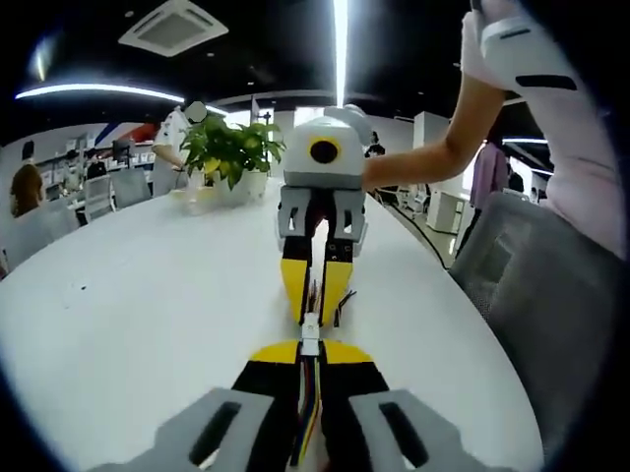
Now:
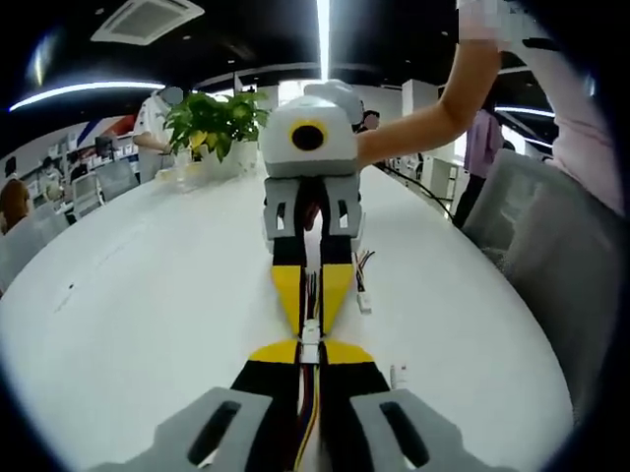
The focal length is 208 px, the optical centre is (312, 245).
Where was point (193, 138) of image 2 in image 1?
[207, 163]
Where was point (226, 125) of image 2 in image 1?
[239, 153]
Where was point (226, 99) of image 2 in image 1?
[240, 128]
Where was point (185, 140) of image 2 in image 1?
[199, 163]
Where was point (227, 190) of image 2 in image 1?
[235, 217]
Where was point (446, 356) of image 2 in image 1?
[402, 383]
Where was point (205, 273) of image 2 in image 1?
[208, 294]
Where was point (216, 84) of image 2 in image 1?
[234, 103]
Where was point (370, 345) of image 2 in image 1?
hidden
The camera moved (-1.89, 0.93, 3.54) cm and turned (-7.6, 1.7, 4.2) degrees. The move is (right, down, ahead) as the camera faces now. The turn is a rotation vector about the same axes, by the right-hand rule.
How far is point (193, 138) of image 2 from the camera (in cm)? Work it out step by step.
In image 1: (207, 163)
Lens distortion: too large to triangulate
Estimated depth: about 45.4 cm
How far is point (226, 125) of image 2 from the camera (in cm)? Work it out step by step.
In image 1: (239, 153)
Lens distortion: too large to triangulate
Estimated depth: about 51.3 cm
